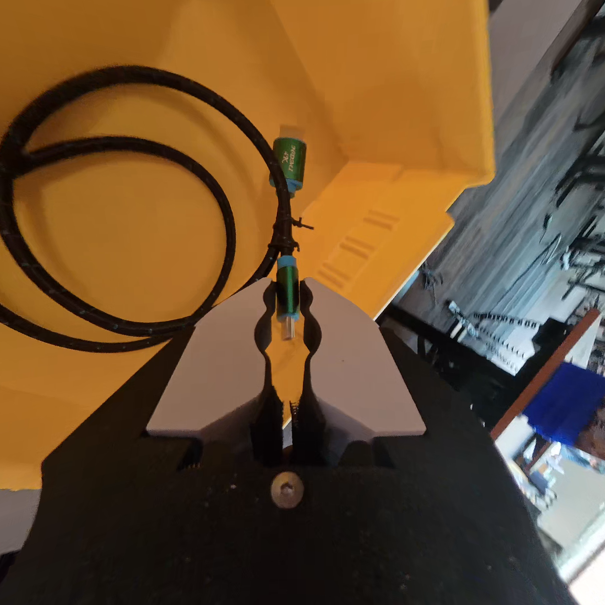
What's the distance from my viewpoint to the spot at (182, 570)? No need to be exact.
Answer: roughly 0.04 m
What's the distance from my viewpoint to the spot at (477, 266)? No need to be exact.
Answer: roughly 2.08 m
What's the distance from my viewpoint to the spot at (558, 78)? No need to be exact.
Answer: roughly 1.58 m
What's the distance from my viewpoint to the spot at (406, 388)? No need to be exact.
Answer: roughly 0.08 m
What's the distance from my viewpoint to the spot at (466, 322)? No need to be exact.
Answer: roughly 2.30 m
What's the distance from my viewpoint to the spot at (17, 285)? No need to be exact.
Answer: roughly 0.14 m
